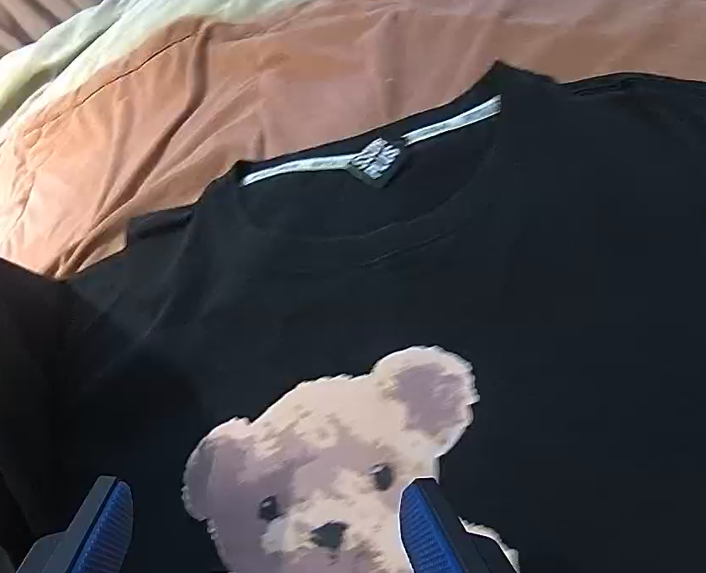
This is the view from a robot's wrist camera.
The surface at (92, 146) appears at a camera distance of 58.7 centimeters.
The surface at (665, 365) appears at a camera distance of 18.9 centimeters.
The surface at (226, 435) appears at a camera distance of 26.0 centimeters.
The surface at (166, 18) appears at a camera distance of 68.8 centimeters.
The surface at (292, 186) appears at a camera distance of 34.6 centimeters.
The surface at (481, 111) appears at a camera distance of 31.4 centimeters.
